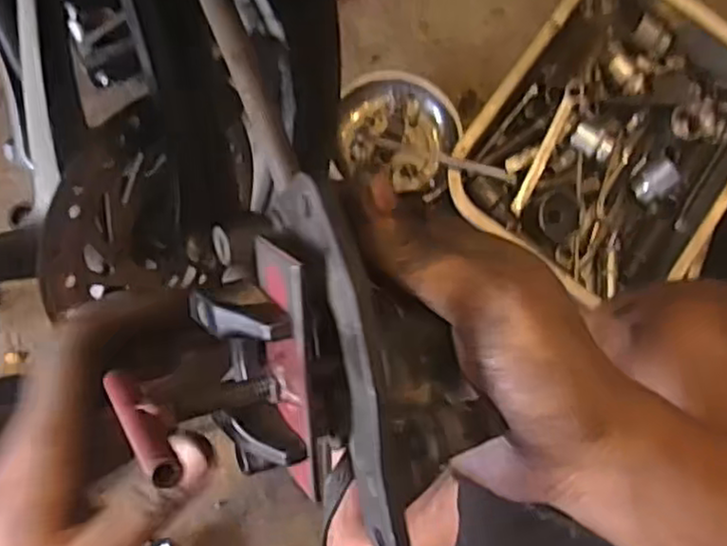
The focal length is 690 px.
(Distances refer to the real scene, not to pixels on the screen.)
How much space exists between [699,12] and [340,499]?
68.7 cm

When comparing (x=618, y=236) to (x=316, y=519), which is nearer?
(x=316, y=519)

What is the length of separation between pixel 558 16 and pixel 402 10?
0.184m

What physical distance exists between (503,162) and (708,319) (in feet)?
1.697

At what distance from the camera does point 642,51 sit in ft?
2.823

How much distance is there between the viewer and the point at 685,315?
1.032ft

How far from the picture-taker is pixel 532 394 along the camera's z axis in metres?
0.203

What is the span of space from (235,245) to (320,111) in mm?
432

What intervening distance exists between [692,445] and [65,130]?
372 millimetres

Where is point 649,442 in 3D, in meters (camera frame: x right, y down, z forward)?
(0.095, 0.057, 0.226)

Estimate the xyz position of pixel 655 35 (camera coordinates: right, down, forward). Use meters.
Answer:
(0.340, -0.270, 0.846)

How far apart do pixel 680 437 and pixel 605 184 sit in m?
0.638

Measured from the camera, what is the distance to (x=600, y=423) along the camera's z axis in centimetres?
21.2

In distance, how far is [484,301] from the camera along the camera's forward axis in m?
0.206

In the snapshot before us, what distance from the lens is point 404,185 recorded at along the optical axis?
792 mm

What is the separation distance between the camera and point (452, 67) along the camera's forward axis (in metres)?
0.853

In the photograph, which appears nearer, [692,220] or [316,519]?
[316,519]

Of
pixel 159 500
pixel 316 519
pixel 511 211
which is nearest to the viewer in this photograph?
pixel 159 500

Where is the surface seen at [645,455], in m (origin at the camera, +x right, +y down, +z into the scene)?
(0.094, 0.062, 0.225)

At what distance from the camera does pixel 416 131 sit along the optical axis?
0.803 metres

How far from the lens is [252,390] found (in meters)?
0.207

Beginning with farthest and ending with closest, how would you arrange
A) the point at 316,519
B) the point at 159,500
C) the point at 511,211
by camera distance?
the point at 511,211 → the point at 316,519 → the point at 159,500
